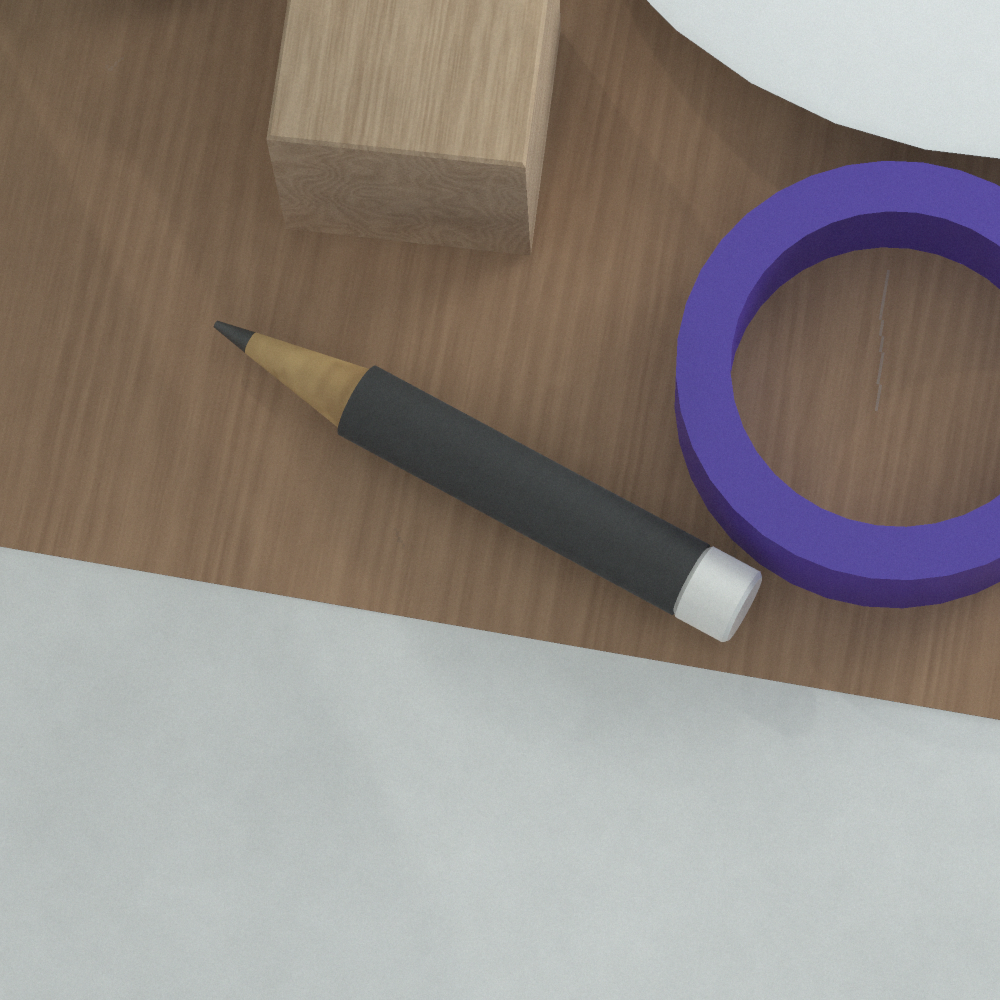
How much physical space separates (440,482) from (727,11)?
0.435ft

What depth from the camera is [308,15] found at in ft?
3.079

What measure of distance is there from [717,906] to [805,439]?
113 mm

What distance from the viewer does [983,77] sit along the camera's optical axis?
977mm

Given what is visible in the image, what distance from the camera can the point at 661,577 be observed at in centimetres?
94.1

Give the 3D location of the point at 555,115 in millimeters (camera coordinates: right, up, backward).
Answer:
(13, 92, -993)

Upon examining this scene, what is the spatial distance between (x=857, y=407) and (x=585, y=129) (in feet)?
0.310

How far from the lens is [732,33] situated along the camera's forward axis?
0.976m

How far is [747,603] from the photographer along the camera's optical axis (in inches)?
37.24

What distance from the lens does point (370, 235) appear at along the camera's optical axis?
983mm

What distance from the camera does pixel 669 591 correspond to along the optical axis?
37.07 inches

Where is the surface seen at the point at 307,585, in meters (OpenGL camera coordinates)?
(-0.045, -0.020, -0.961)

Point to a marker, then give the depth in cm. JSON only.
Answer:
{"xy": [515, 485], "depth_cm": 94.7}

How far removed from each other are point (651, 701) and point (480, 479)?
64 mm

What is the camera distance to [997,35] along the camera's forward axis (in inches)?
38.80
